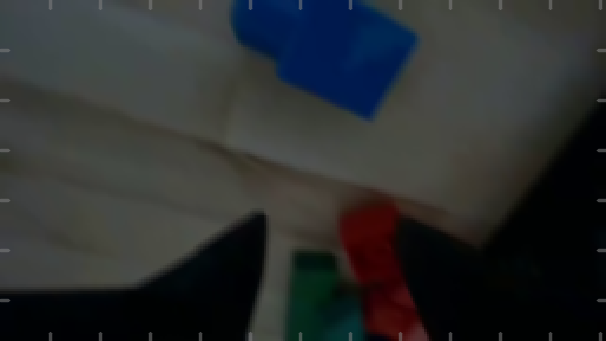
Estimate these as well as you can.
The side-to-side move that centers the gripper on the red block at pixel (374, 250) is 0.03 metres right.
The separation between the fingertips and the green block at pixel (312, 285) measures 0.09 metres.
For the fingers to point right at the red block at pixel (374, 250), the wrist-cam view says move down.
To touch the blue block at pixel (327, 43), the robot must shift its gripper 0.00 metres left, 0.06 metres up and 0.00 metres forward.
